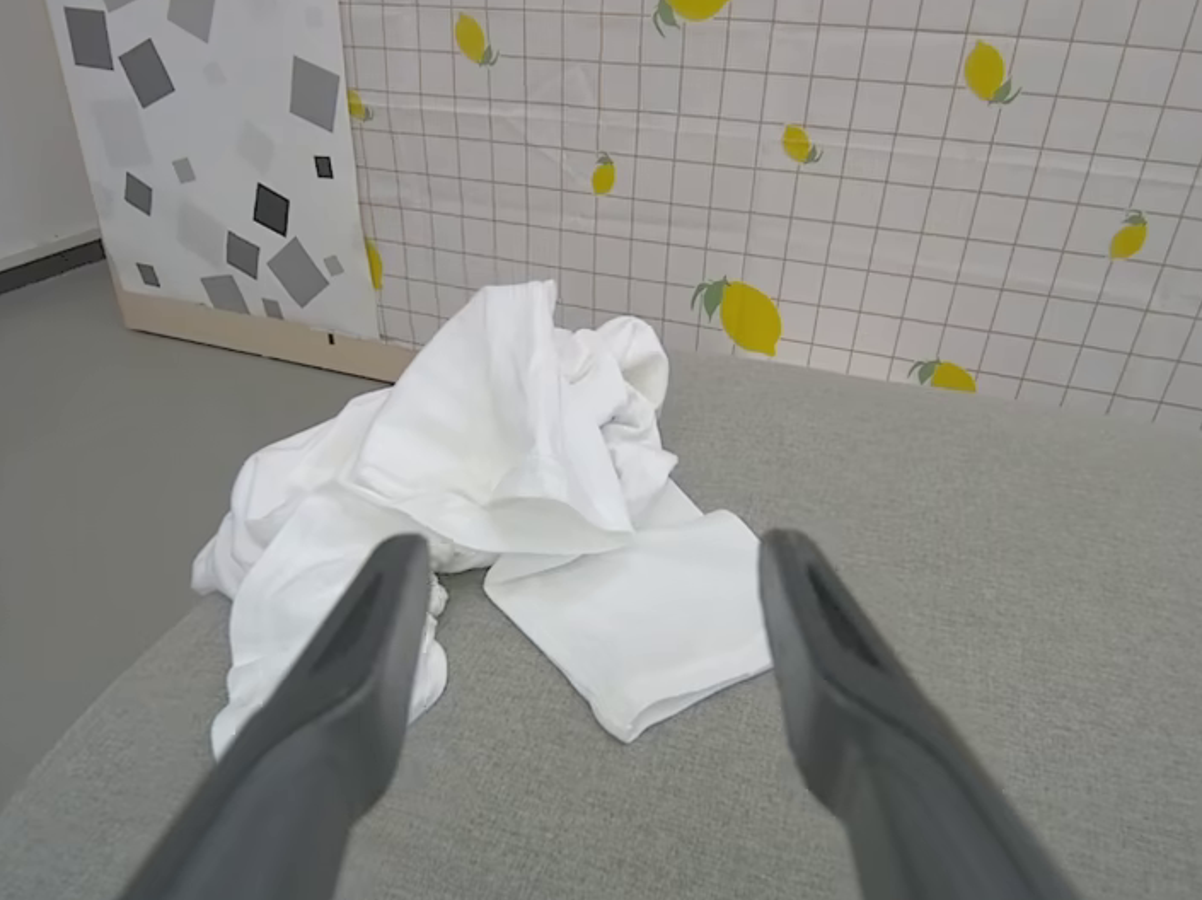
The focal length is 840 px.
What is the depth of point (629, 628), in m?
0.33
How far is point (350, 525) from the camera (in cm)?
33.9
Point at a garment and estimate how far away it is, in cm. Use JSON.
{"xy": [498, 459], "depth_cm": 35.0}
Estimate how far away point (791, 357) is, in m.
1.07
